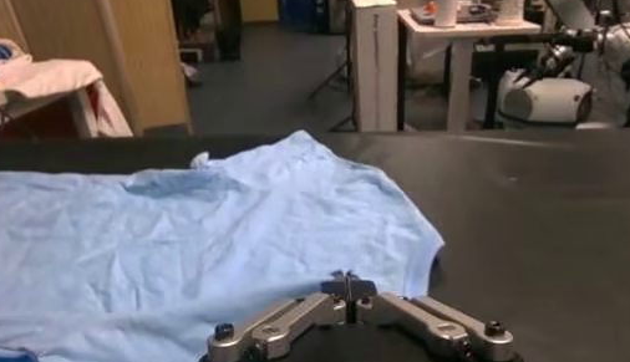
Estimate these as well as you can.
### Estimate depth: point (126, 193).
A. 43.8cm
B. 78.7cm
A

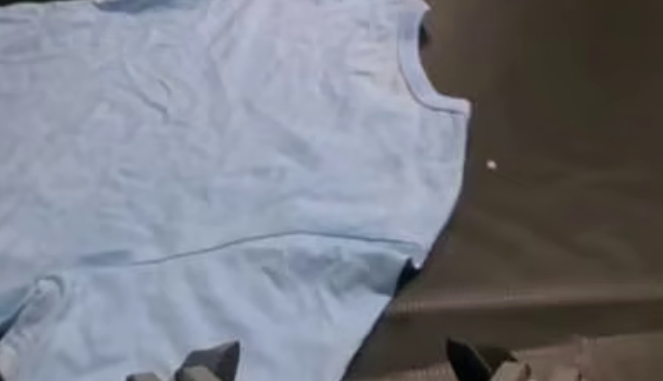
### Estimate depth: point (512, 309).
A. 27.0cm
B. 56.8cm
A

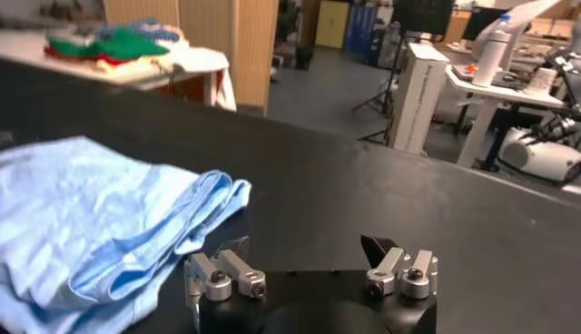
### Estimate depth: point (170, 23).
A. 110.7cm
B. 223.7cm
B

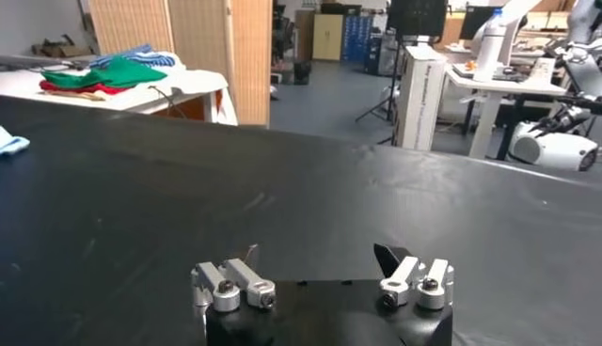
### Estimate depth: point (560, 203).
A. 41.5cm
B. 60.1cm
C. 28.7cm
A

